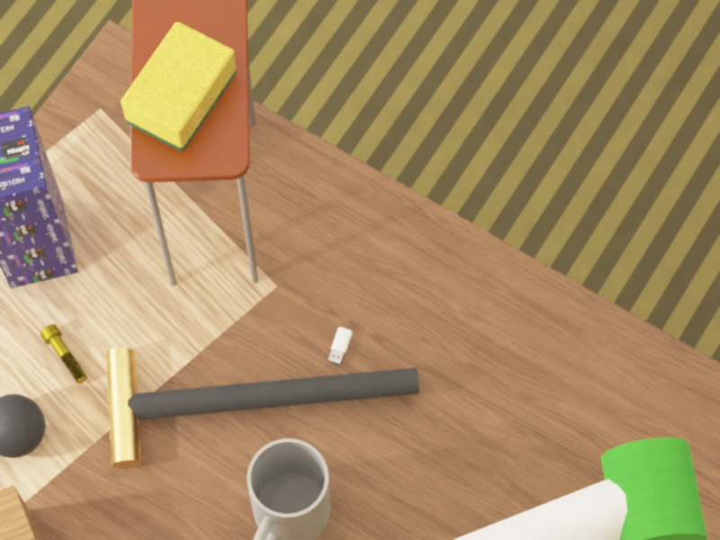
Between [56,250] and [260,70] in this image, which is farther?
[260,70]

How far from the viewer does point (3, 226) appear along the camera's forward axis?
5.364 ft

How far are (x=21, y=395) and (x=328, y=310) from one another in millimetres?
302

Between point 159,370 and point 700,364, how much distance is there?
514 millimetres

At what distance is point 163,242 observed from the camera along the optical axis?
1665 millimetres

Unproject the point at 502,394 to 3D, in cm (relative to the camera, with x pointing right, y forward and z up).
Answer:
(13.5, 172.0, -11.8)

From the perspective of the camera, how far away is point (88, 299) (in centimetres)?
175.7

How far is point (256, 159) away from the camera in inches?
71.47

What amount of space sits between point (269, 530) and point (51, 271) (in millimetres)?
355

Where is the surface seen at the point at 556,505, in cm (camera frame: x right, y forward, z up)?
(14.6, 134.7, -17.4)

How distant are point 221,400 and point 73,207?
0.260m

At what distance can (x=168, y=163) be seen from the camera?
4.937ft

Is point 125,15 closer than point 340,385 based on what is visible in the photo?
No

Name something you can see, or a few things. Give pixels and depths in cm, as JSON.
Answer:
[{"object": "USB stick", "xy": [339, 346], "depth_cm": 173.1}, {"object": "bolt", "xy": [63, 352], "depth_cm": 172.0}]

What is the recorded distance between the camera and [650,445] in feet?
4.389

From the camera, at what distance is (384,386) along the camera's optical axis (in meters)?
1.698

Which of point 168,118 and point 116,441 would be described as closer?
point 168,118

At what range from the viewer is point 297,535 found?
5.351ft
